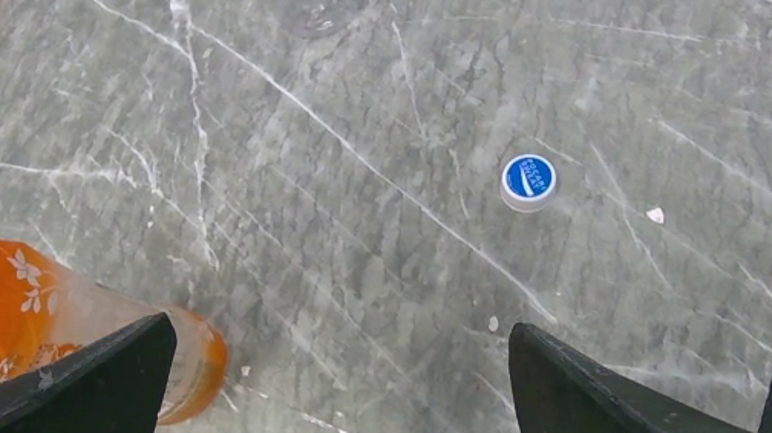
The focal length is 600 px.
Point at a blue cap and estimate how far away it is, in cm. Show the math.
Location: (529, 175)
Edges: (529, 155), (529, 211)
Size in pixels = 211 − 155 = 56 px
Physical size ≈ 3.1 cm
Distance from the camera = focal length × physical size / size in pixels = 600 × 3.1 / 56 = 33.2 cm
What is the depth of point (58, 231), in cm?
40.4
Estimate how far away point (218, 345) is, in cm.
32.8
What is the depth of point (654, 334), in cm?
30.6
